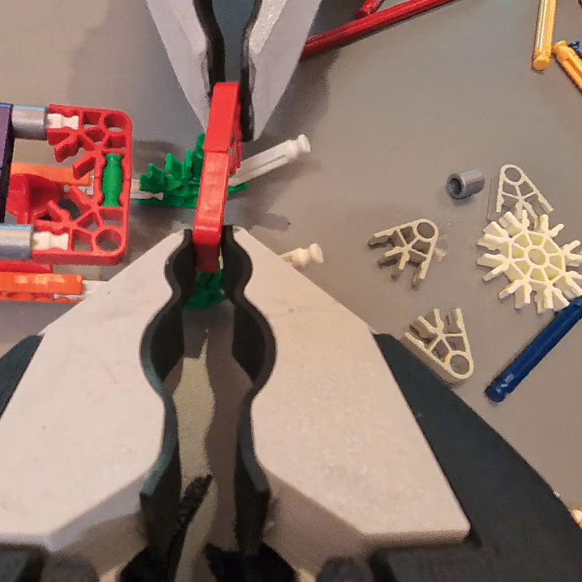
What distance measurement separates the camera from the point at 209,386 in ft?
0.527

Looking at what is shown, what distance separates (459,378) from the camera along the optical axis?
0.175 meters

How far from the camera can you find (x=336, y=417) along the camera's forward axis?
0.081 m

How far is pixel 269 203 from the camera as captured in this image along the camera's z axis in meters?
0.190

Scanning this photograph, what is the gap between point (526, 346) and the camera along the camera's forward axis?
192mm

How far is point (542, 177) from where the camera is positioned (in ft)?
0.729

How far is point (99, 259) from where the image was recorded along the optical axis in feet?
0.425

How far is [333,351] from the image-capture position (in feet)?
0.305

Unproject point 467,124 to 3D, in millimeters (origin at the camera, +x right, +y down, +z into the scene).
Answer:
(68, -67, 225)

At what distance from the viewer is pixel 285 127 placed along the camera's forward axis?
20.4 centimetres
